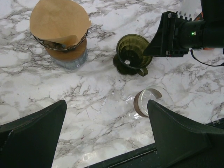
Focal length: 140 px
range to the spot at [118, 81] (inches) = 17.3
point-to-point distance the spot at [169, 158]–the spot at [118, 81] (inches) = 13.9
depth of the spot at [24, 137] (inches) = 3.1
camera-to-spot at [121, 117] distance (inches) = 16.3
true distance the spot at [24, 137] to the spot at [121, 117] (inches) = 13.8
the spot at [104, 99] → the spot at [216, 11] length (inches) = 12.6
